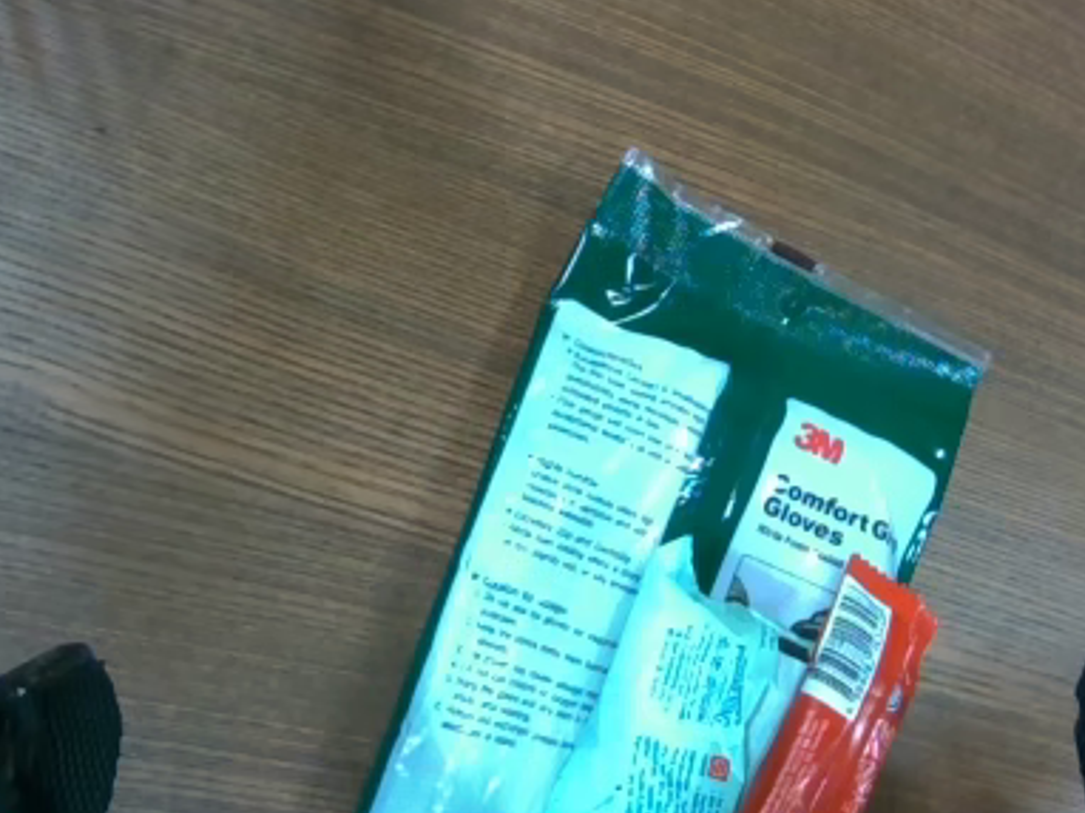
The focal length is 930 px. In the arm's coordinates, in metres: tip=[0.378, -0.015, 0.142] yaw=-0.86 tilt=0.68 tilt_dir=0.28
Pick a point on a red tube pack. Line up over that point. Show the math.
Red tube pack: pixel (813, 783)
Where the gripper would land: (407, 584)
Gap right in the picture ≈ 0.089 m
Gap up in the picture ≈ -0.044 m
Picture right, in the arm's axes = (cos(yaw), sin(yaw)) = (cos(-0.86), sin(-0.86)) = (0.652, -0.758)
Picture up, in the arm's axes = (-sin(yaw), cos(yaw)) = (0.758, 0.652)
Move = gap right × picture right + gap up × picture up = 0.089 × (0.652, -0.758) + (-0.044) × (0.758, 0.652) = (0.025, -0.096) m
New position = tip + move = (0.378, -0.015) + (0.025, -0.096) = (0.403, -0.111) m
Distance to move = √(0.025² + (-0.096)²) = 0.099 m
Lined up already (within 0.02 m)? 0.099 ≥ 0.02, so no
